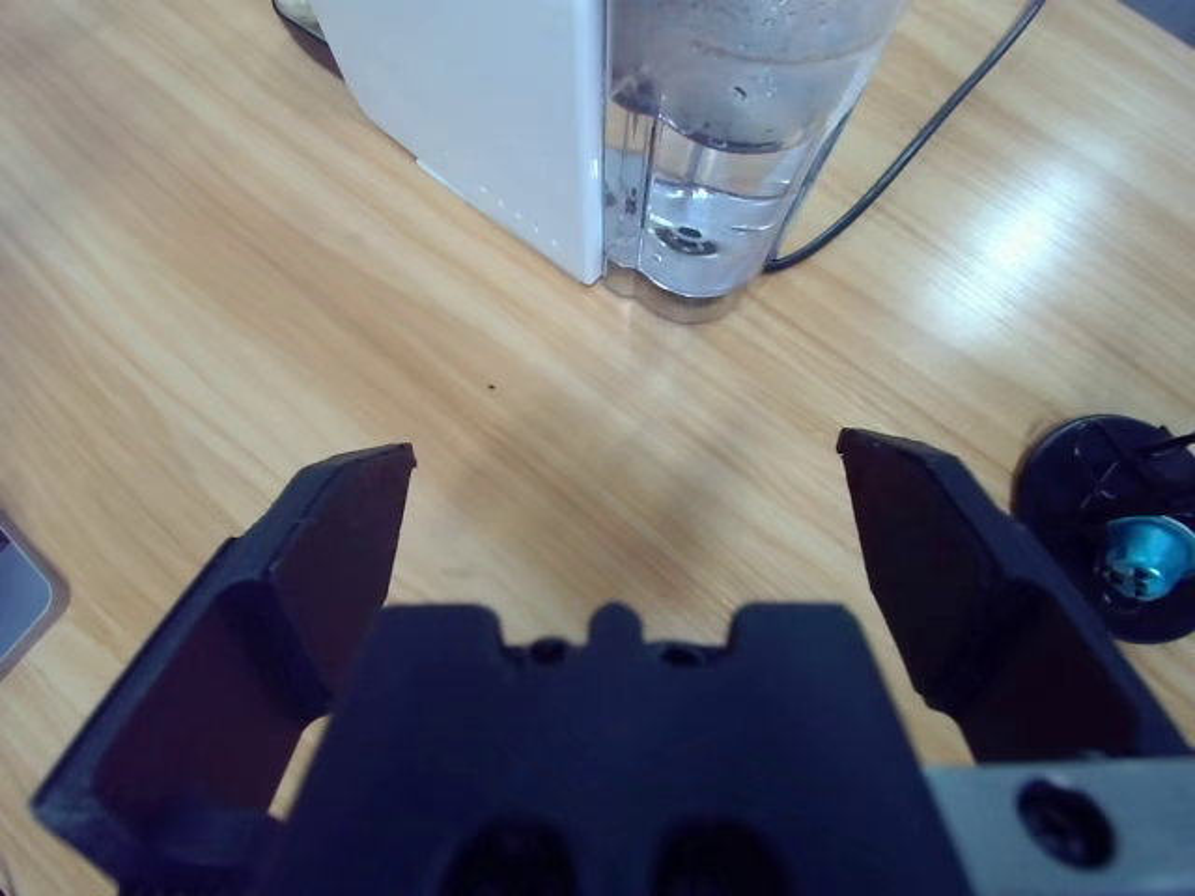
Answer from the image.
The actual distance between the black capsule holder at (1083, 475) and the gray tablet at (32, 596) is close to 48.5cm.
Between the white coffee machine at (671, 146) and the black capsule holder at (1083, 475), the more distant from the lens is the black capsule holder.
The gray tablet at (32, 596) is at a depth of 23.7cm.
